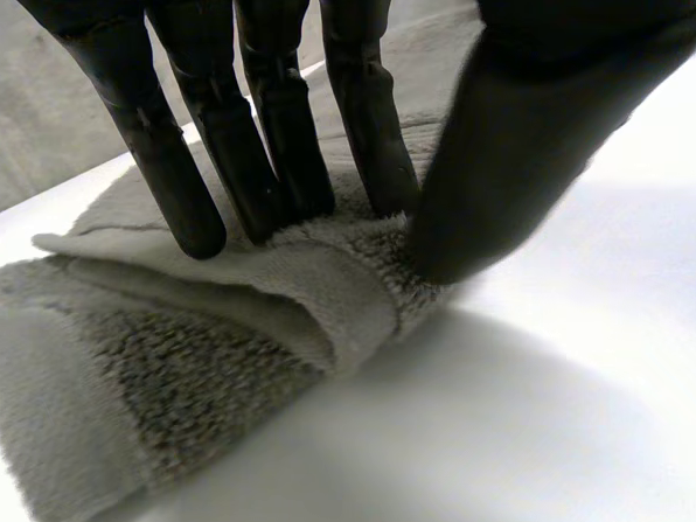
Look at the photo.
Calculate the distance from the spot at pixel (x=13, y=175) to the spot at pixel (x=645, y=419). Answer in cm.
63.0

Need the closer of the spot at pixel (x=13, y=175) and the spot at pixel (x=592, y=470) to the camera.
spot at pixel (x=592, y=470)

is the spot at pixel (x=679, y=397) behind the spot at pixel (x=652, y=514) depth-wise
Reply YES or NO.
YES

Length of the straight line joining the spot at pixel (x=679, y=397) and the spot at pixel (x=48, y=42)? Answer in cm.
67.1

What is the true 3D distance from the spot at pixel (x=626, y=305) to the spot at pixel (x=592, y=470)? Answer in cm.
8.6

camera to the spot at pixel (x=626, y=305) distance pls
Answer in cm.
20.6

In this picture, how far from the camera is the spot at pixel (x=48, y=42)? Answer in cm.
53.1

